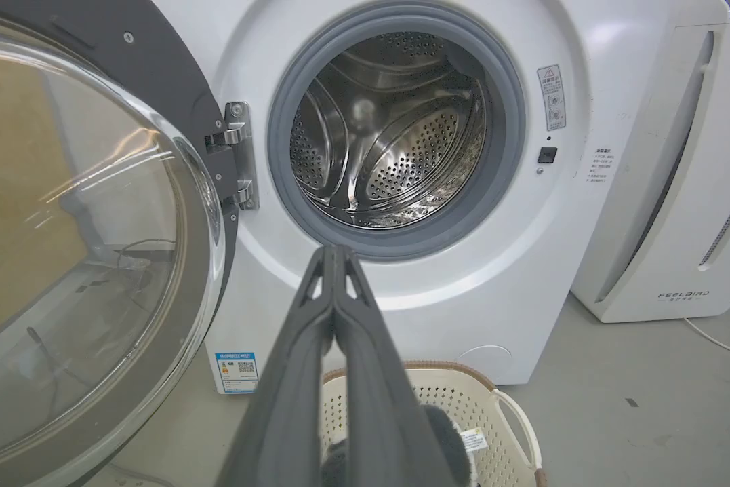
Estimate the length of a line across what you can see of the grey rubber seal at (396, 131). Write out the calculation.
Real size ≈ 33.3 cm
Edges: (268, 131), (524, 131)
Size in pixels = 524 - 268 = 256 px
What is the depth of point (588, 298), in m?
0.866
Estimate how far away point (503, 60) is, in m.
0.383
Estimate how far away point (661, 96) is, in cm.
62.2
